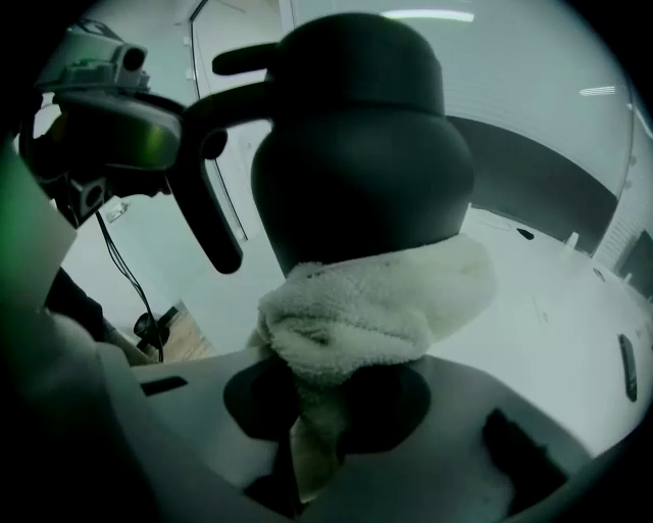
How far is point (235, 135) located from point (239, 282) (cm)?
I'd say 171.4 cm.

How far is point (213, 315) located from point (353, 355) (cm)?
I'd say 21.5 cm.

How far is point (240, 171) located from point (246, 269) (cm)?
I'd say 160.0 cm.

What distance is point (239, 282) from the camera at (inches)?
9.0 in from the camera.

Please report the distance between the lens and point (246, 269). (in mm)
Depth: 252 mm.

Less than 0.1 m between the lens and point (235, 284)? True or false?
False.

